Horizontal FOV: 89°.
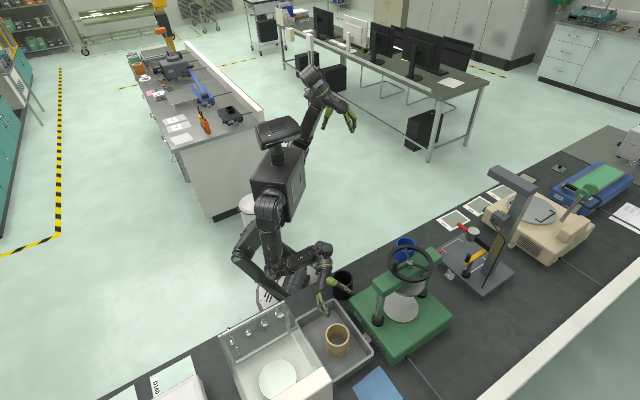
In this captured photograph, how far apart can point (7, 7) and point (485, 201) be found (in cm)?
926.8

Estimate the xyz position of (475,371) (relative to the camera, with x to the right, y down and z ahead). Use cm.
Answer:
(55.7, 61.5, 116.6)

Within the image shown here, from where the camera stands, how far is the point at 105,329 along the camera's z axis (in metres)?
2.257

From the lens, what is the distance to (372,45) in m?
3.671

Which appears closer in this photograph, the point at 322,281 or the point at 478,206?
the point at 322,281

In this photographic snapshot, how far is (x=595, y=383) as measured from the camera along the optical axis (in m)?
1.882

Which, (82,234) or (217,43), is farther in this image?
(217,43)

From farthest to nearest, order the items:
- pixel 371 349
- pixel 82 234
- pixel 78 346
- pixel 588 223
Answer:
pixel 82 234
pixel 78 346
pixel 588 223
pixel 371 349

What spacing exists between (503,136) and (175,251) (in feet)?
12.504

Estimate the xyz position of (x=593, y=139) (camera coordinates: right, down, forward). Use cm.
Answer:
(189.4, -41.9, 225.4)

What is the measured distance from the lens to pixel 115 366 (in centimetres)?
206.6

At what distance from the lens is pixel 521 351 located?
3.976ft

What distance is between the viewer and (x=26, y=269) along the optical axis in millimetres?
2683

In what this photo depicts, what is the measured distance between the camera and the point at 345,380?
116.2cm

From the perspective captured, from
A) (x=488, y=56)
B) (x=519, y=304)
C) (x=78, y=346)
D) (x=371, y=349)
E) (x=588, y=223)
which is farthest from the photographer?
(x=488, y=56)

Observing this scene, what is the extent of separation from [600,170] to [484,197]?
2.150 ft

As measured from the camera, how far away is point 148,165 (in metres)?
3.756

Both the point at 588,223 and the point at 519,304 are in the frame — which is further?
the point at 588,223

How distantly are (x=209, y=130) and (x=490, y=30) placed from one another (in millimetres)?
5168

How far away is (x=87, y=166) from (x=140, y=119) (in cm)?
114.7

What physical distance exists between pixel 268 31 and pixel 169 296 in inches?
224.71

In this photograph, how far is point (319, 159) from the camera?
370.5 centimetres

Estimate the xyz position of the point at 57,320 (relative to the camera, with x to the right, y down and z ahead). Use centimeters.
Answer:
(-187.4, 86.0, 232.4)
